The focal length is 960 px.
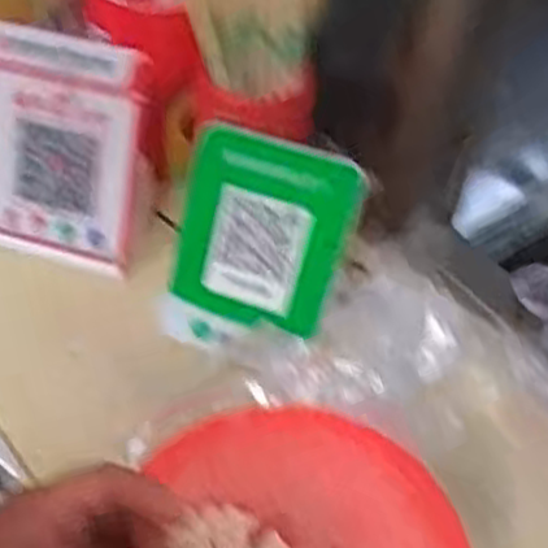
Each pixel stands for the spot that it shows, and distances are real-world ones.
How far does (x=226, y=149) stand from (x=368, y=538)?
0.265m

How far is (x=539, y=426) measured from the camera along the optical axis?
0.640 m

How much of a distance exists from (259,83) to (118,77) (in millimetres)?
99

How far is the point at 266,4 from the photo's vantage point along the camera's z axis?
67.8cm

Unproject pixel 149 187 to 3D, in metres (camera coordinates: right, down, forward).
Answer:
(-0.096, -0.066, 0.746)

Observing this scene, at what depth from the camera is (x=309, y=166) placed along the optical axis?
0.636 metres

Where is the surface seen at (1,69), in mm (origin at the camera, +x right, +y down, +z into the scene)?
(-198, -148, 703)

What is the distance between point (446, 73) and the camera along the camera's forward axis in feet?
2.291

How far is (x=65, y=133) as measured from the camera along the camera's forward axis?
0.712 m

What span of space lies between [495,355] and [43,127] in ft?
1.186

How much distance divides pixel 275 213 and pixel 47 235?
199mm

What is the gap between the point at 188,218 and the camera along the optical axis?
679 mm

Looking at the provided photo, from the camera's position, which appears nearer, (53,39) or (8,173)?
(53,39)

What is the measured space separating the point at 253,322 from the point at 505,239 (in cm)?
50.1

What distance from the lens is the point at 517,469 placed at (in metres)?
0.634

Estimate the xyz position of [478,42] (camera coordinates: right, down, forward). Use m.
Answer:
(0.131, -0.150, 0.678)

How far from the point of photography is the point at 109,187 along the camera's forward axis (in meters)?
0.715

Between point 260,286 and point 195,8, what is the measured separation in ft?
0.633

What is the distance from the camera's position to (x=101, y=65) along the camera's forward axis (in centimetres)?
66.8
